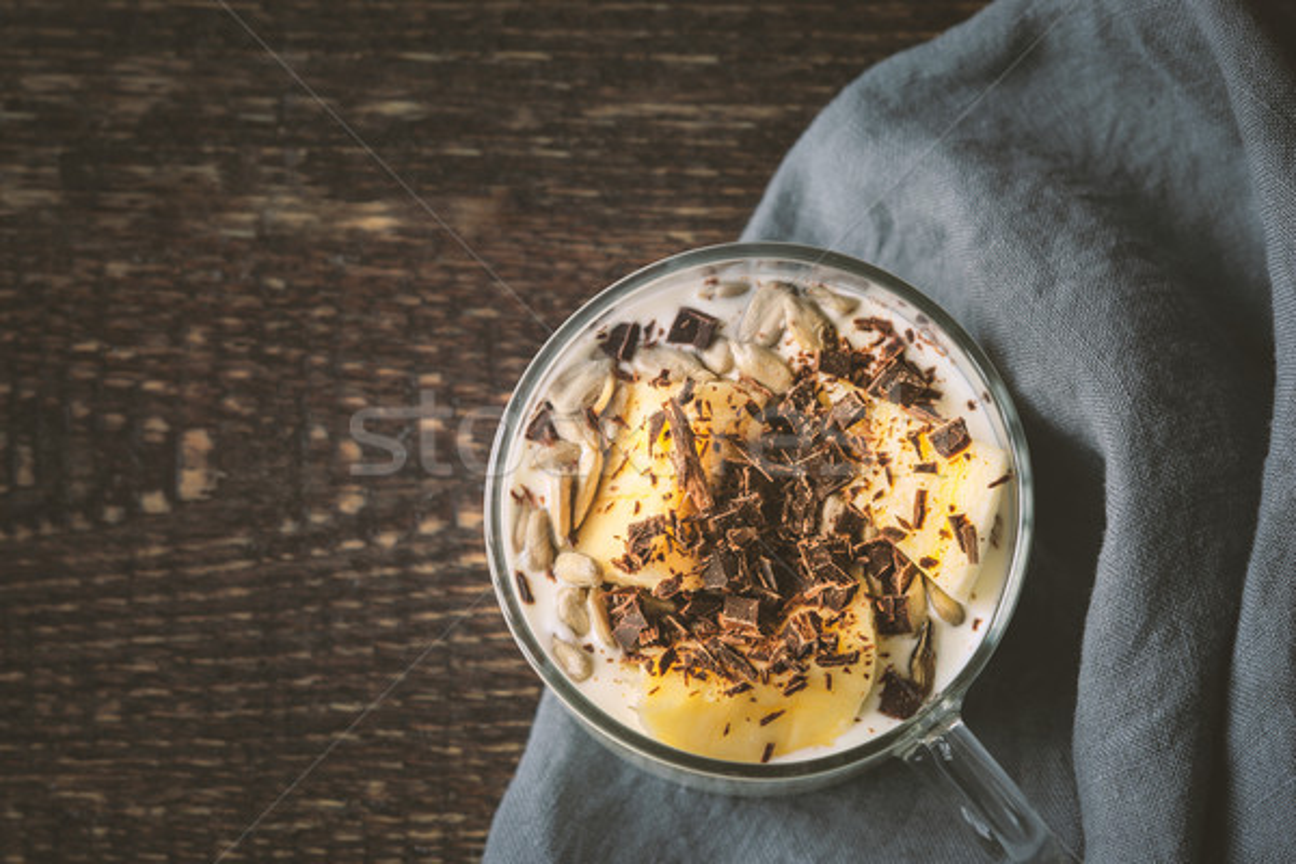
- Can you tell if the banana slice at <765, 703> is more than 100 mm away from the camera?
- Yep.
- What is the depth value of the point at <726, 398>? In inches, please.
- About 8.8 in from the camera.
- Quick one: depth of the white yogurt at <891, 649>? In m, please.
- The depth is 0.222 m.
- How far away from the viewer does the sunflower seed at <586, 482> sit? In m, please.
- Maybe 0.225 m.
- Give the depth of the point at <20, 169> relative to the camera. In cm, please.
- Depth: 27.9 cm.
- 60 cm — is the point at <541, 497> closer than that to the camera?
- Yep.
